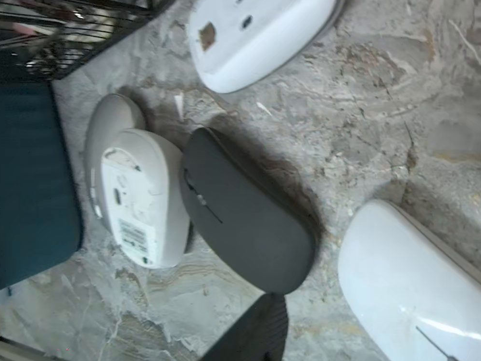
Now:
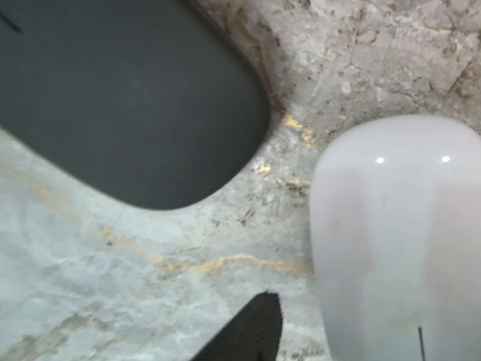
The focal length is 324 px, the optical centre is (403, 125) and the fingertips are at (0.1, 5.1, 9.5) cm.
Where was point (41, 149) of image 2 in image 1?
[236, 270]
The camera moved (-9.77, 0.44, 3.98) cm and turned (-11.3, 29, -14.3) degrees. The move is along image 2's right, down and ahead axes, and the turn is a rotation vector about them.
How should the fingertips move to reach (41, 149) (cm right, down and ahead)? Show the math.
Same point in image 1: (236, 270)
Lens distortion: small
With the camera's turn undone = (236, 270) rotated by (11.3, -29, 14.3) degrees = (-100, 166)
Parallax in x = -100 - 41 = -141 px
Pixels from centre = -100 - 403 = -503 px
Depth = (focal length × move right - pixels from centre × move ahead) / parallax = (324 × (-9.77) - (-503) × 3.98) / (-141) = (-3165.48 - (-2001.94)) / (-141) = -1163.54 / (-141) = 8.3 cm
Right of the camera = (x - centre x) × depth / focal length = (41 - 403) × 8.3 / 324 = -9.3 cm
Down from the camera = (y - centre y) × depth / focal length = (149 - 125) × 8.3 / 324 = 0.6 cm
From the fingertips = (right, down, depth) - fingertips = (-9.3, 0.6, 8.3) - (0.1, 5.1, 9.5) = (-9.4, -4.5, -1.2) cm
Between the fingers? no
